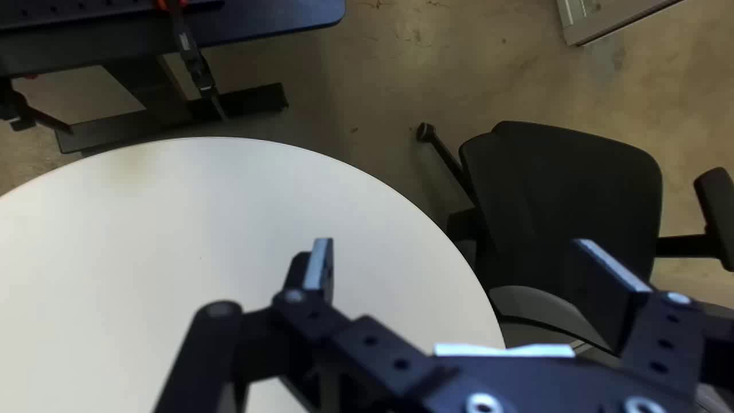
### From the camera, how far is the surface at (617, 306)?
12.8 cm

### Depth of the surface at (689, 303) from the viewer?
11.6 cm

### How far away does the surface at (381, 331) sit from the point where this was shot?
9.7 cm

### please estimate depth for the surface at (359, 378)
8.8 cm

### How far into the scene is the surface at (448, 370), counting from the camera?
8.3 cm

